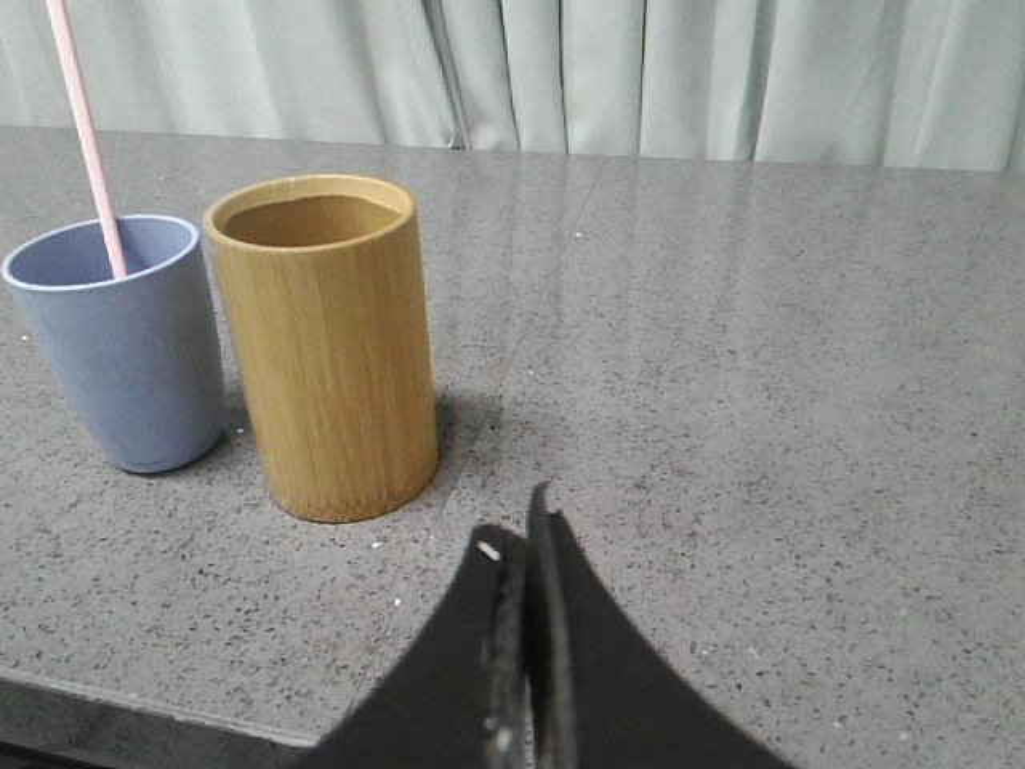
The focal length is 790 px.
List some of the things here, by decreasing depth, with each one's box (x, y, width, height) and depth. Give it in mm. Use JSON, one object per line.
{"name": "pink straw", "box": [46, 0, 81, 279], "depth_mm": 360}
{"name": "light blue cup", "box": [2, 215, 222, 258], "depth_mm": 336}
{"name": "brown cup", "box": [203, 175, 236, 347], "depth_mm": 287}

